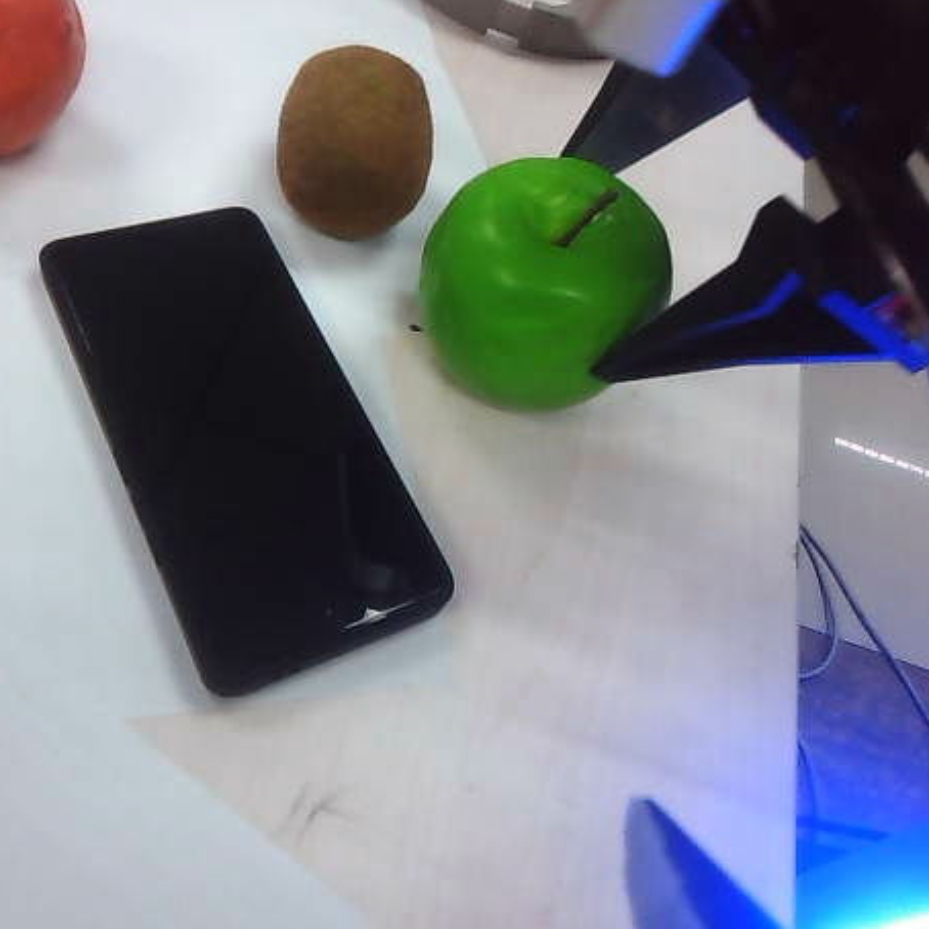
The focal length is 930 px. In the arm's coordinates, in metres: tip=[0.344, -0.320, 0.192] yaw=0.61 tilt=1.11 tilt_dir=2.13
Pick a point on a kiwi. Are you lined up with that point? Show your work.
Kiwi: at (357, 142)
Where the gripper would land if it went straight down: below the image
Error right in the image ≈ 0.019 m
Error up in the image ≈ 0.243 m
Image right, in the arm's axes = (cos(yaw), sin(yaw)) = (cos(0.61), sin(0.61)) = (0.820, 0.573)
Image up, in the arm's axes = (-sin(yaw), cos(yaw)) = (-0.573, 0.820)
Move = error right · image right + error up · image up = 0.019 · (0.820, 0.573) + 0.243 · (-0.573, 0.820) = (-0.124, 0.210) m
Target = tip + move = (0.344, -0.320) + (-0.124, 0.210) = (0.220, -0.110) m
Length of the move = √((-0.124)² + 0.210²) = 0.244 m
Lined up (within 0.02 m)? 0.244 ≥ 0.02, so no
